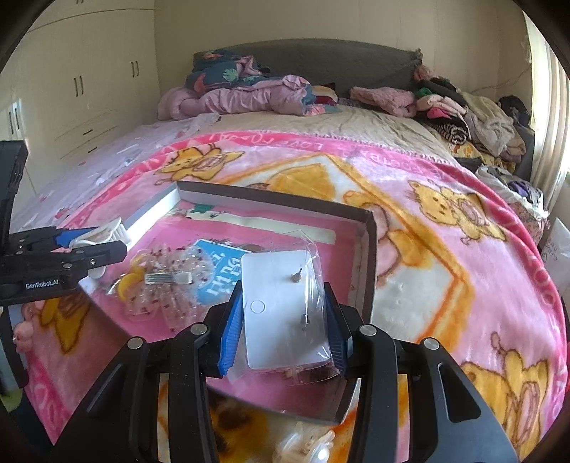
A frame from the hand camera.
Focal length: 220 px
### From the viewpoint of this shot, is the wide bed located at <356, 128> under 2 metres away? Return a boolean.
True

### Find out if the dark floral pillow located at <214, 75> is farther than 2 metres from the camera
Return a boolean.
False

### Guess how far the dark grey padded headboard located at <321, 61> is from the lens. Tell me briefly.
Roughly 1.385 metres from the viewpoint.

